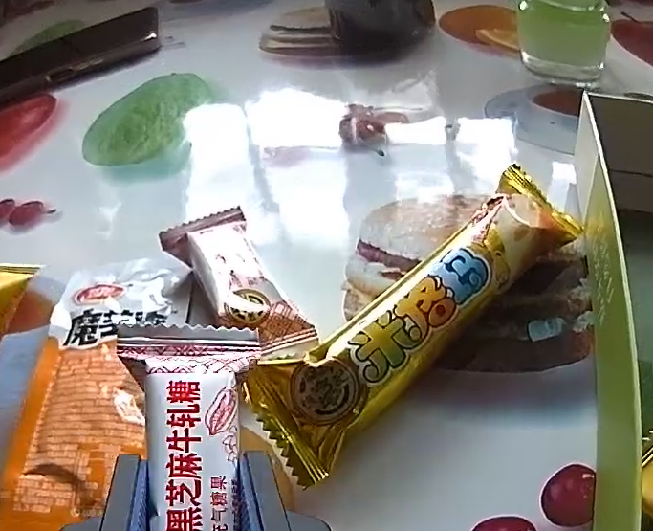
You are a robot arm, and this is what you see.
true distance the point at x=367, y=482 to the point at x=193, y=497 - 6.8 centimeters
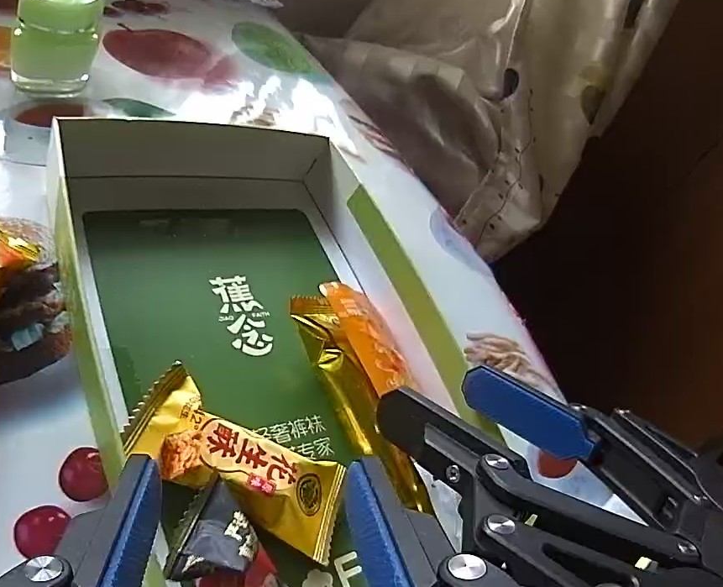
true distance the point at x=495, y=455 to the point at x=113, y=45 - 34.6 centimeters
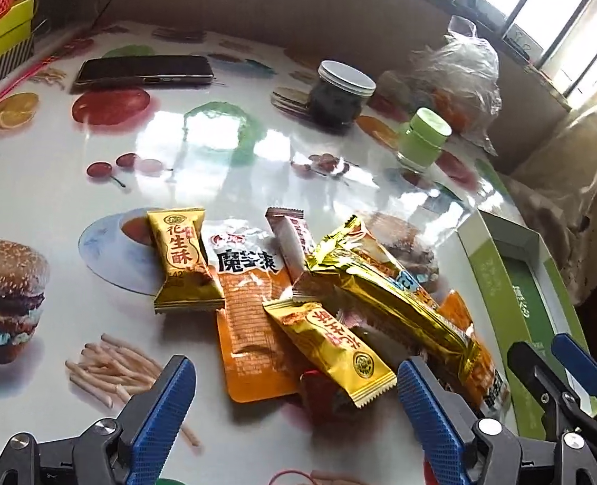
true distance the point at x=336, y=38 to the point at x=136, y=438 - 63.8 centimeters
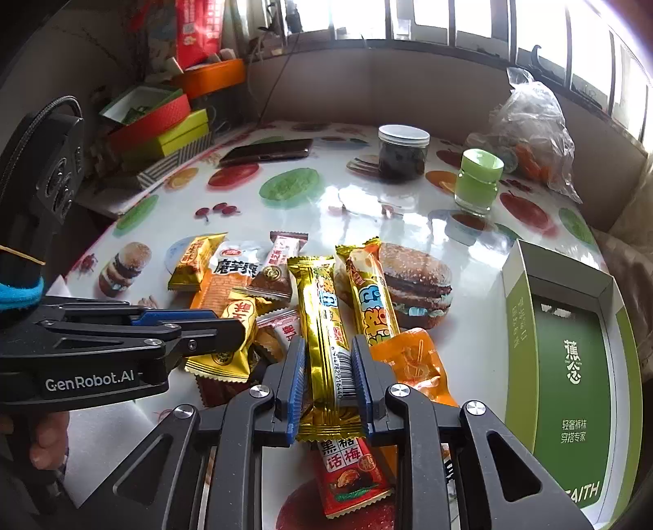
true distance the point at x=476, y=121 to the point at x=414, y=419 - 57.8 centimeters
